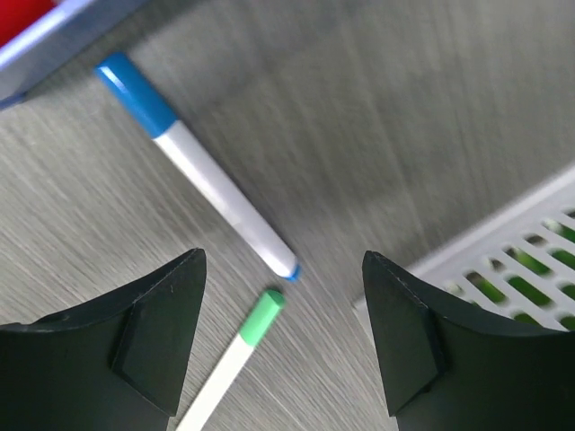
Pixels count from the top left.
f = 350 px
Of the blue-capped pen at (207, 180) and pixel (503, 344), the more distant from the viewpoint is the blue-capped pen at (207, 180).
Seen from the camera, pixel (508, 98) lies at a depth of 17.0 centimeters.
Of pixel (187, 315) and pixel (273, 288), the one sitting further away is pixel (273, 288).
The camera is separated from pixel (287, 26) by 13.5 centimeters.
